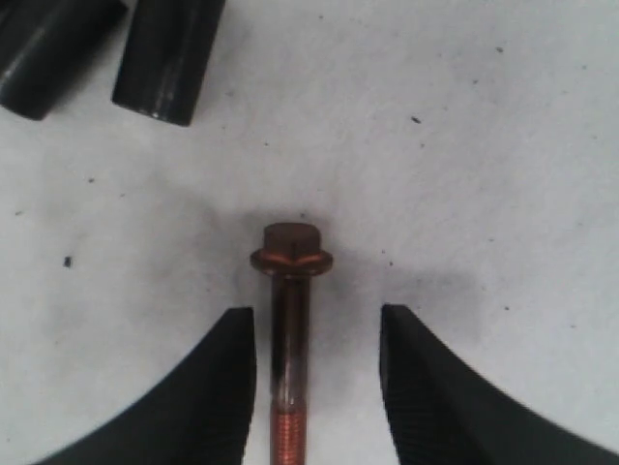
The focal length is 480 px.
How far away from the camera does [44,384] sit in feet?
0.43

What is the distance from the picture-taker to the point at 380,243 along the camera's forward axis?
0.13m

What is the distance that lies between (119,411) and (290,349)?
5.4 cm

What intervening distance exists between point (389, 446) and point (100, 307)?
92mm

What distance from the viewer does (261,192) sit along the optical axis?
0.13 m

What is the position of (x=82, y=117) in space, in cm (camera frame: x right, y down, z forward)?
(-5.7, -2.4, 12.2)

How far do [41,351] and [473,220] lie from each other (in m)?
0.12

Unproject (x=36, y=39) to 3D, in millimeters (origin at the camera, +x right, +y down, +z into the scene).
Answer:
(-57, -36, 101)

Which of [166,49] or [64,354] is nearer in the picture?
[166,49]

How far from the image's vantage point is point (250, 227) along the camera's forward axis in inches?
5.08

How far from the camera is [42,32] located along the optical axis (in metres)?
0.10

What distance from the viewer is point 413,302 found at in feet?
0.45

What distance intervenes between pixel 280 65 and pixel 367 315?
0.237 ft

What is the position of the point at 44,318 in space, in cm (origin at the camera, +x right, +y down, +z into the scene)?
(-7.1, 2.8, 12.9)

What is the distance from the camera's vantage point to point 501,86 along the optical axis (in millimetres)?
128

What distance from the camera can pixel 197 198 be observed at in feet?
0.42

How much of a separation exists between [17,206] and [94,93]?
0.04m

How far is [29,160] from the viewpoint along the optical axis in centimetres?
12.2

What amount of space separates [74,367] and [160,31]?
0.09 metres

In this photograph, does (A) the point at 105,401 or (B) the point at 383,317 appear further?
(A) the point at 105,401
